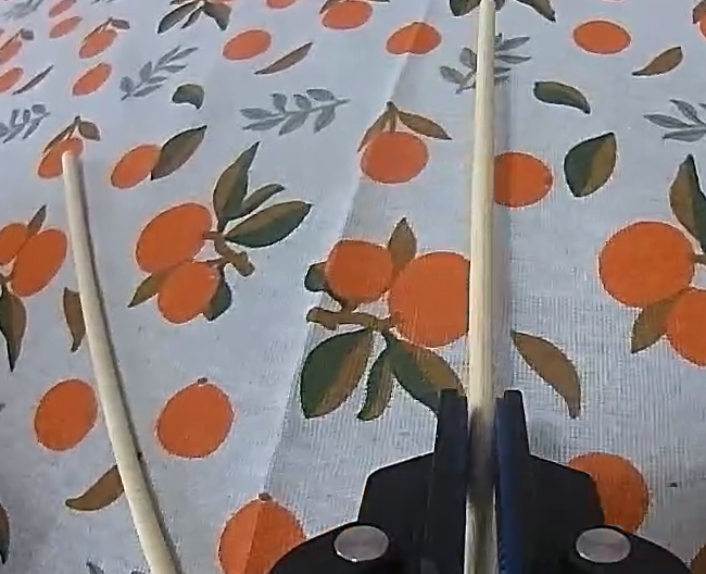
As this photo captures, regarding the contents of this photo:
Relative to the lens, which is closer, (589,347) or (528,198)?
(589,347)

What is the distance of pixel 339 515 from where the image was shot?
0.139 meters

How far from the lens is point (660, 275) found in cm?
15.3

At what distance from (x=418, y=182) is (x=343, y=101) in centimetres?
5.0

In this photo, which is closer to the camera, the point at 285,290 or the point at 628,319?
the point at 628,319

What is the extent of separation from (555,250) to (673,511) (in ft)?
0.241

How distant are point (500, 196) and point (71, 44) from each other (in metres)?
0.243

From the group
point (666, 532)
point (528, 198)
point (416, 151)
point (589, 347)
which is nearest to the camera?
point (666, 532)

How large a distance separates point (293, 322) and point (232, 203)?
51 millimetres

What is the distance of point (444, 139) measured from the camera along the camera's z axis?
19.8 centimetres

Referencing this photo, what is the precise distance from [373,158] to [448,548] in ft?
0.455

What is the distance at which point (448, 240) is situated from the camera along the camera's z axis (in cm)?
17.5

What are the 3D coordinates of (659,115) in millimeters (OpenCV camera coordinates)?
(93, -53, 185)

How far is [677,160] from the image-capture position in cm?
17.4

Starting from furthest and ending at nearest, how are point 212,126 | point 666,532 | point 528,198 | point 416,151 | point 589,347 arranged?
point 212,126 → point 416,151 → point 528,198 → point 589,347 → point 666,532

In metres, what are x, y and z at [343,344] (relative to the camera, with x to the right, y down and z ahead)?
(-0.002, 0.014, 0.164)

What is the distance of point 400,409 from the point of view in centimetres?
15.1

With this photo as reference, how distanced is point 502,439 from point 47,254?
170 mm

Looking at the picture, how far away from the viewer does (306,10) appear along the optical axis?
0.866 feet

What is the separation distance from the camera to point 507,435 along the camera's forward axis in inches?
4.20

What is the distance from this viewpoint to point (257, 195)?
0.203m

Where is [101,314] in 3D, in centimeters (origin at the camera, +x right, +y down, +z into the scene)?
(-7.5, 0.9, 18.8)
